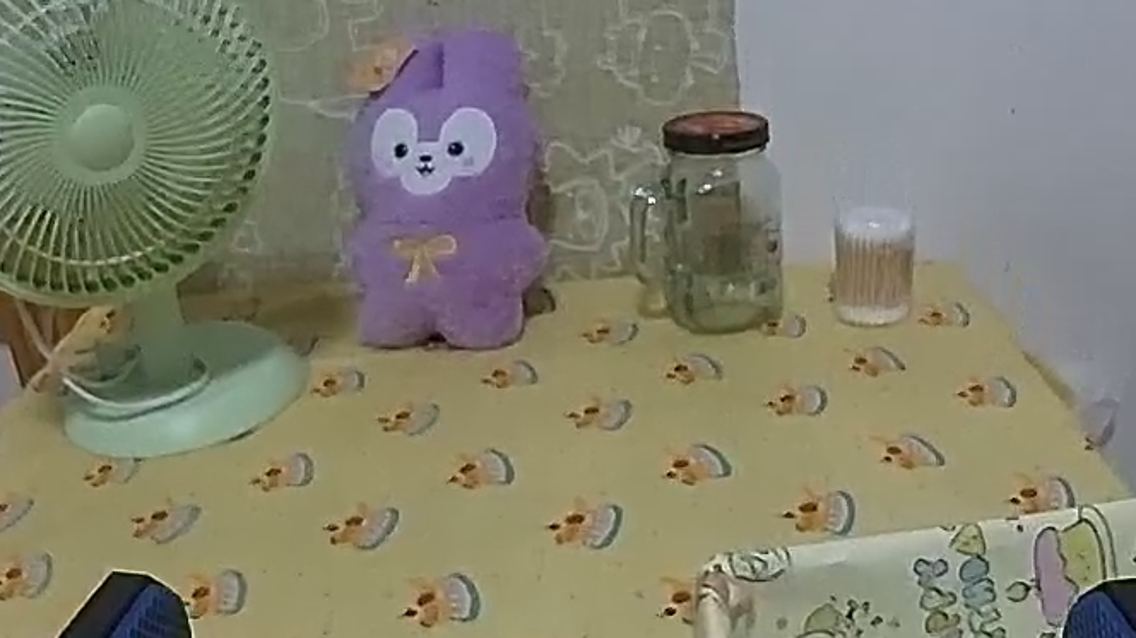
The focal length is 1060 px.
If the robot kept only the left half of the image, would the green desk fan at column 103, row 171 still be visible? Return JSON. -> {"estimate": "yes"}
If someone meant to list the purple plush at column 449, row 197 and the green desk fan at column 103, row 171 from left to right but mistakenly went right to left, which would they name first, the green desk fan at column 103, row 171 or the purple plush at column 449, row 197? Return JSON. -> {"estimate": "the purple plush"}
